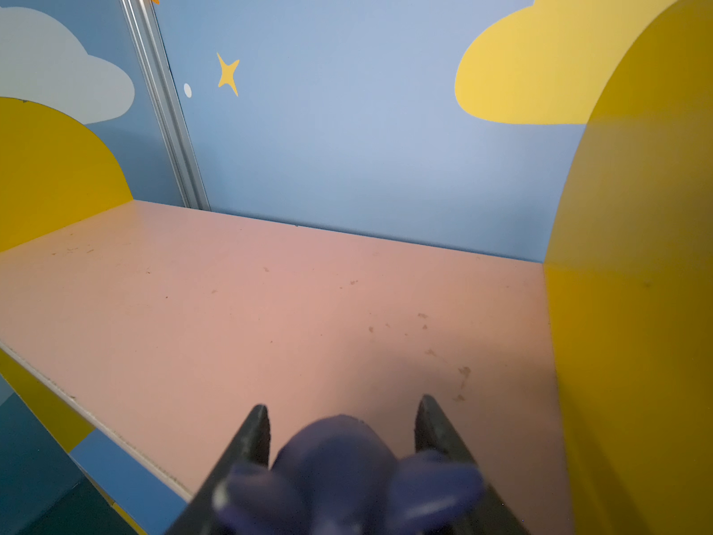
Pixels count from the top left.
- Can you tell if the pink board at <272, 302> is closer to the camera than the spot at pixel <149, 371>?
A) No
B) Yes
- A
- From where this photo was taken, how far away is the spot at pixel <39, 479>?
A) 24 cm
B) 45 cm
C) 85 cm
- B
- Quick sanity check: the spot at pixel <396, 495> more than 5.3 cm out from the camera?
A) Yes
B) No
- A
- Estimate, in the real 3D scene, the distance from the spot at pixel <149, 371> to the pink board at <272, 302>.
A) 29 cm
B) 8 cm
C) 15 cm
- B
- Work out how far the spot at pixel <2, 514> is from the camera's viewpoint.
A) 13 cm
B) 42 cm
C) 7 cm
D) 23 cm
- B
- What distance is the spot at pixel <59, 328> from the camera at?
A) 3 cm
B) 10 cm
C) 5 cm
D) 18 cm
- D
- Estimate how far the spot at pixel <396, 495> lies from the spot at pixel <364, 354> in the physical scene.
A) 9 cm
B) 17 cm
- A
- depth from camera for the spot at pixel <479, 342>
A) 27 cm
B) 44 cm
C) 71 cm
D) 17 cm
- D
